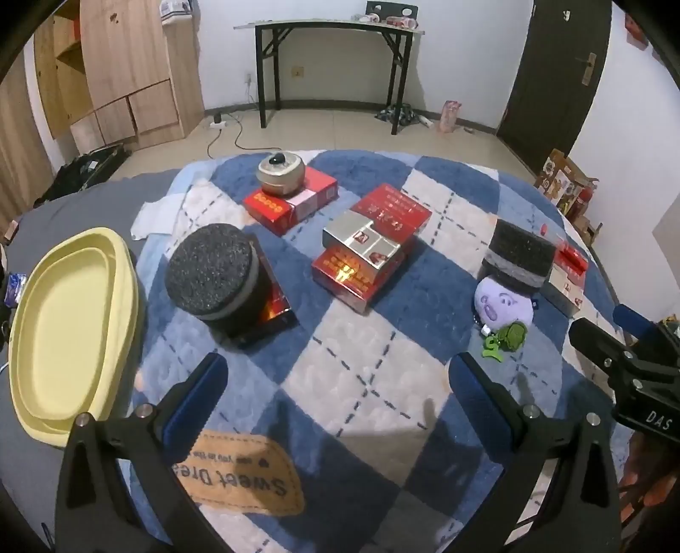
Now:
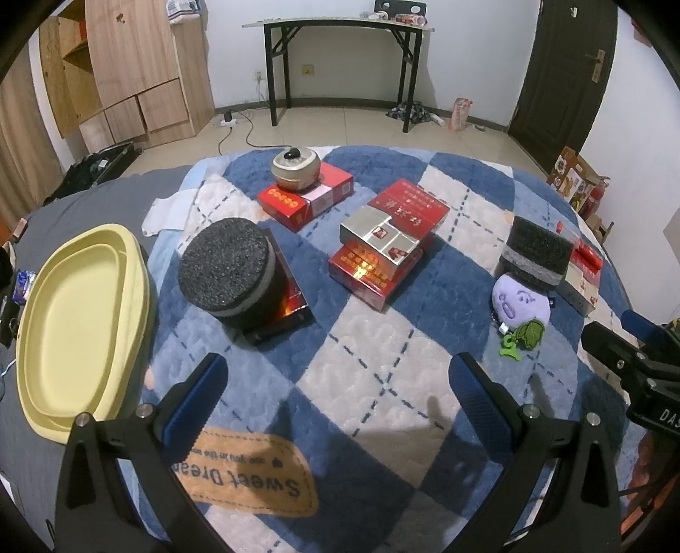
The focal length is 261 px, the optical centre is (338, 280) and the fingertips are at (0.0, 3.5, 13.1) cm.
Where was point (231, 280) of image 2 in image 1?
[215, 285]
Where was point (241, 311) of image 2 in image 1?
[226, 315]
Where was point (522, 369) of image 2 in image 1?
[506, 370]
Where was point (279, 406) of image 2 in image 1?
[264, 407]
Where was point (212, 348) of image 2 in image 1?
[200, 350]
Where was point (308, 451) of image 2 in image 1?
[294, 451]
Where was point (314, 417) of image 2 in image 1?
[299, 418]
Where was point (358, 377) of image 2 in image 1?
[341, 379]
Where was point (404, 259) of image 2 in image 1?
[385, 263]
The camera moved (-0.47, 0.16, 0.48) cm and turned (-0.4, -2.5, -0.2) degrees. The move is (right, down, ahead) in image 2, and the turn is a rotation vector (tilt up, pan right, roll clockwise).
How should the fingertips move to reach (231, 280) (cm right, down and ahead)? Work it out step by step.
Match in image 1: (215, 285)
Lens distortion: small
Corrected for the turn = (215, 285) rotated by (0.4, 2.5, 0.2) degrees = (229, 283)
Parallax in y = 283 - 280 = 3 px, too small to triangulate
Depth ~ 14.5 cm
Right of the camera ~ -6.3 cm
Down from the camera ~ 0.0 cm
Offset = (right, down, depth) - fingertips = (-6.3, 0.0, 14.5) - (0.0, 3.5, 13.1) = (-6.3, -3.5, 1.4) cm
Is that point where the fingertips would close? no
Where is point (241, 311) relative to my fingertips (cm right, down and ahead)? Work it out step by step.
Match in image 1: (226, 315)
Lens distortion: small
Corrected for the turn = (226, 315) rotated by (0.4, 2.5, 0.2) degrees = (239, 312)
Parallax in x = 239 - 241 = -2 px, too small to triangulate
Depth ~ 15.1 cm
Right of the camera ~ -5.9 cm
Down from the camera ~ 1.9 cm
Offset = (right, down, depth) - fingertips = (-5.9, 1.9, 15.1) - (0.0, 3.5, 13.1) = (-5.9, -1.6, 2.0) cm
Is that point where the fingertips would close? no
